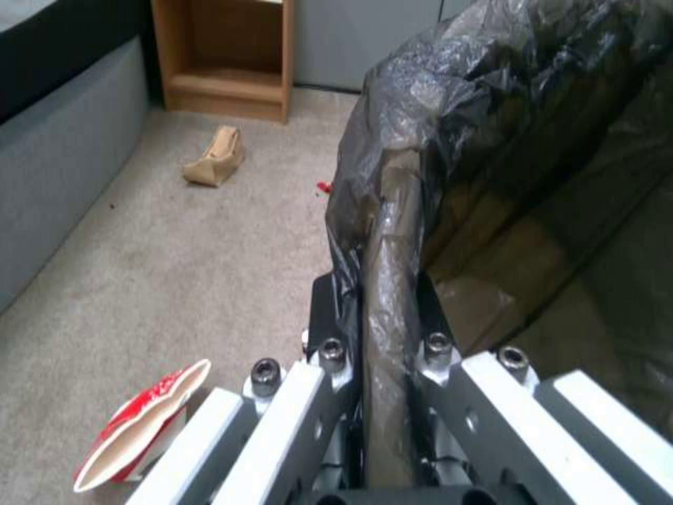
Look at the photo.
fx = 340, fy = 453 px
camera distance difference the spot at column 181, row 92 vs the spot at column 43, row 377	61 cm
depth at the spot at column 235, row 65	126 cm
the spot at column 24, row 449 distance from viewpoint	45 cm
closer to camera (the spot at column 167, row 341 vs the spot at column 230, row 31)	the spot at column 167, row 341
